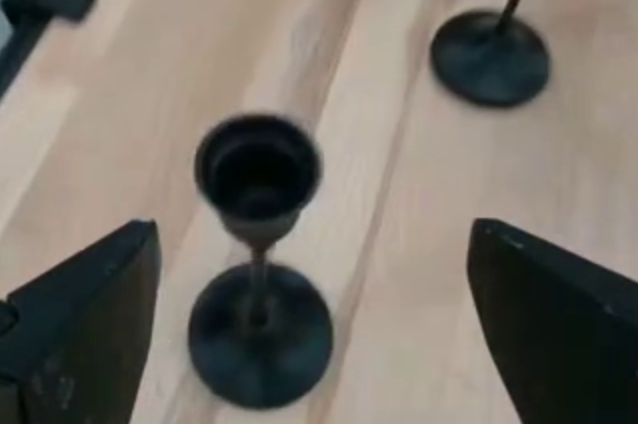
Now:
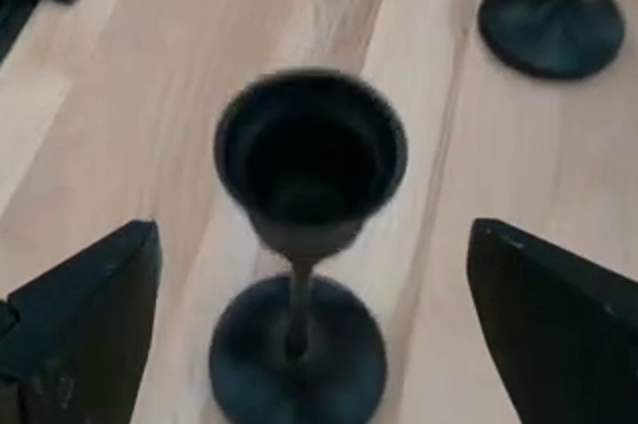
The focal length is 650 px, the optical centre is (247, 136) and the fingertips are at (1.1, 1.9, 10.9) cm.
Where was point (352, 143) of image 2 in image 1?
[290, 165]
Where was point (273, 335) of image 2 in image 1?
[240, 311]
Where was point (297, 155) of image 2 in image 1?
[251, 172]
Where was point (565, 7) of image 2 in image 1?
[501, 44]
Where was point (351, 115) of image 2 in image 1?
[288, 147]
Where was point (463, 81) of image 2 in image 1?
[414, 105]
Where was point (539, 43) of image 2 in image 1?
[479, 74]
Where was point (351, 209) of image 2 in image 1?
[286, 211]
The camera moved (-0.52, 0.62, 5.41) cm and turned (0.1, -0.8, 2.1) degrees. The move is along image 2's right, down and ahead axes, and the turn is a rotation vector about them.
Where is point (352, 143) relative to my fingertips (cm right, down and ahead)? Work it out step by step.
Same point in image 1: (290, 165)
Lens distortion: small
Without the rotation = (290, 165) rotated by (-0.1, 0.8, -2.1) degrees = (300, 164)
Parallax in x = 300 - 352 = -52 px
Pixels from centre = 300 - 247 = 53 px
Depth = (focal length * move right - pixels from centre * move ahead) / parallax = (650 * (-0.52) - 53 * 5.41) / (-52) = (-338 - 286.73) / (-52) = -624.73 / (-52) = 12.0 cm
Right of the camera = (x - centre x) * depth / focal length = (352 - 247) * 12.0 / 650 = 1.9 cm
Down from the camera = (y - centre y) * depth / focal length = (143 - 136) * 12.0 / 650 = 0.1 cm
From the fingertips = (right, down, depth) - fingertips = (1.9, 0.1, 12.0) - (1.1, 1.9, 10.9) = (0.8, -1.8, 1.1) cm
Would the fingertips close on that exact spot? no
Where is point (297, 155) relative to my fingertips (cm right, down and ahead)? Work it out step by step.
Same point in image 1: (251, 172)
Lens distortion: small
Without the rotation = (251, 172) rotated by (-0.1, 0.8, -2.1) degrees = (261, 173)
Parallax in x = 261 - 297 = -36 px
Pixels from centre = 261 - 247 = 14 px
Depth = (focal length * move right - pixels from centre * move ahead) / parallax = (650 * (-0.52) - 14 * 5.41) / (-36) = (-338 - 75.74) / (-36) = -413.74 / (-36) = 11.5 cm
Right of the camera = (x - centre x) * depth / focal length = (297 - 247) * 11.5 / 650 = 0.9 cm
Down from the camera = (y - centre y) * depth / focal length = (155 - 136) * 11.5 / 650 = 0.3 cm
From the fingertips = (right, down, depth) - fingertips = (0.9, 0.3, 11.5) - (1.1, 1.9, 10.9) = (-0.2, -1.6, 0.6) cm
Would the fingertips close on that exact spot? maybe
